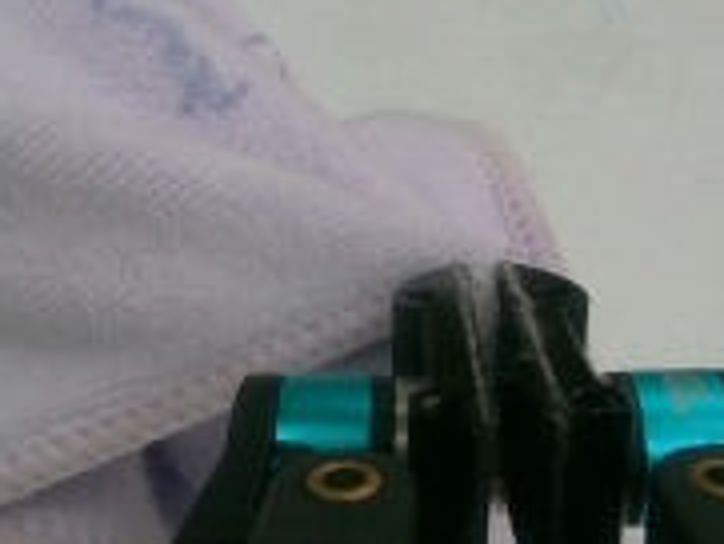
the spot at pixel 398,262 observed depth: 0.116 meters
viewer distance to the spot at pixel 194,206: 0.109 meters
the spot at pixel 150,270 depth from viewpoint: 0.109 meters
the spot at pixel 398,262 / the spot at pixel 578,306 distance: 0.028 meters
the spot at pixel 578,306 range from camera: 0.096 meters
